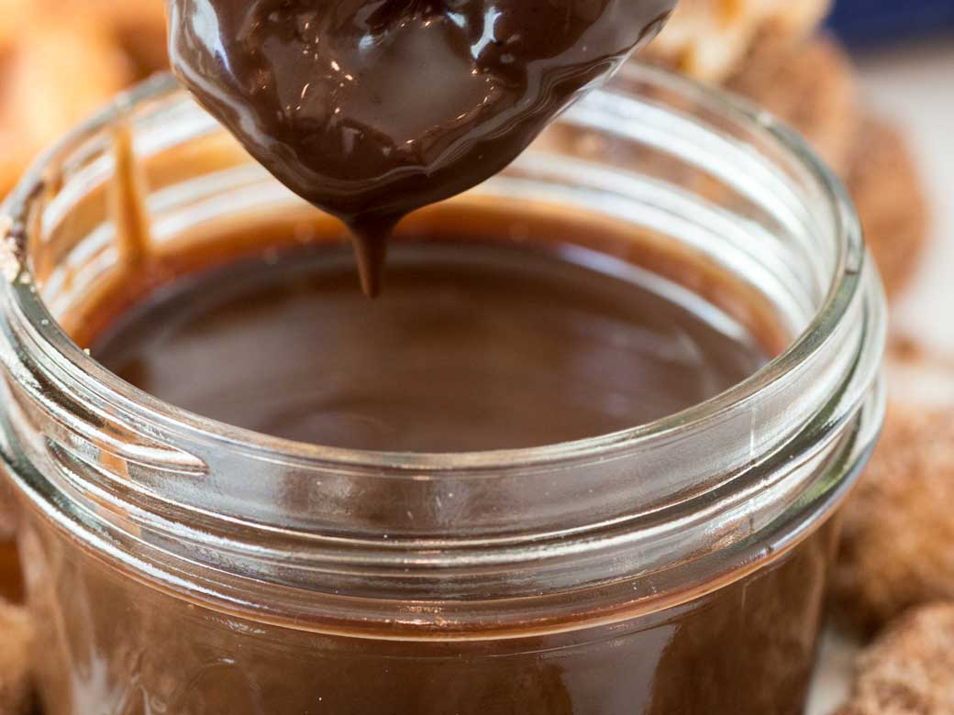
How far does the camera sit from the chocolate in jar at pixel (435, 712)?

22.9 cm.

